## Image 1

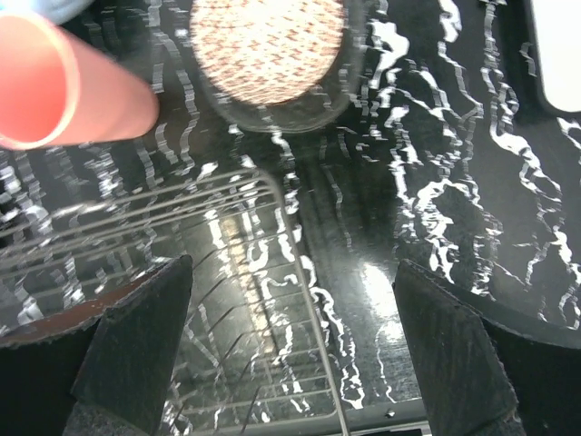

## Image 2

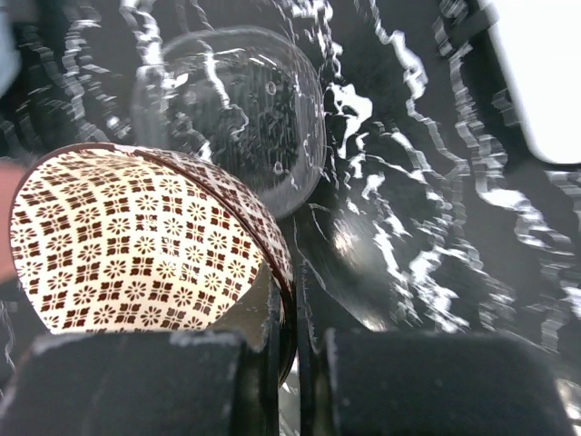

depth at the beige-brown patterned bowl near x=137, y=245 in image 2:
17.5 cm
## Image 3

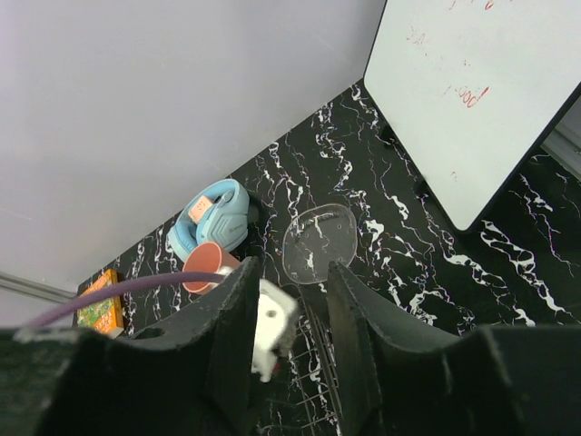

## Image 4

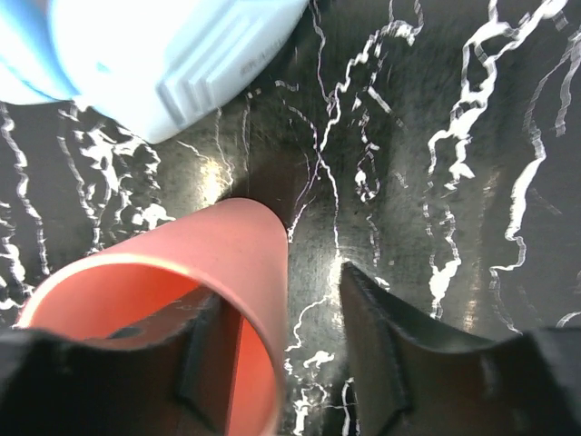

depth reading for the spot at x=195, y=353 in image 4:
7.7 cm
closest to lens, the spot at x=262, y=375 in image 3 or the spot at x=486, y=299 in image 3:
The spot at x=262, y=375 in image 3
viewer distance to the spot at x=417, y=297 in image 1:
12.0 cm
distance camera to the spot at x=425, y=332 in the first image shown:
11.3 cm
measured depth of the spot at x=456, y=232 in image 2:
28.5 cm
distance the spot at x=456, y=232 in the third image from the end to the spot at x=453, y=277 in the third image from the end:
3.7 cm
